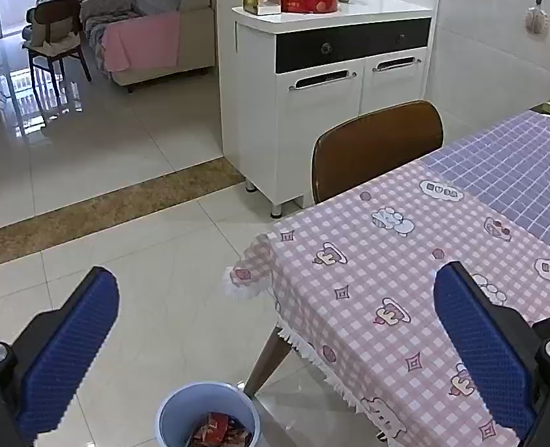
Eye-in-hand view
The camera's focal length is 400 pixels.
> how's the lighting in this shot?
indoor daylight, a bit dim, with reflections on the floor
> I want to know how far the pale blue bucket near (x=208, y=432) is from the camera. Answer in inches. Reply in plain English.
The pale blue bucket near (x=208, y=432) sits about 38.7 inches away.
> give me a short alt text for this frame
A home dining area with a table under a checked cartoon-print cloth, a bin on the tiled floor and a sofa in the room beyond.
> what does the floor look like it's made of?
glossy tiles
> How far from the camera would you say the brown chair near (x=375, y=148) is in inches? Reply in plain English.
Somewhere near 34.2 inches.
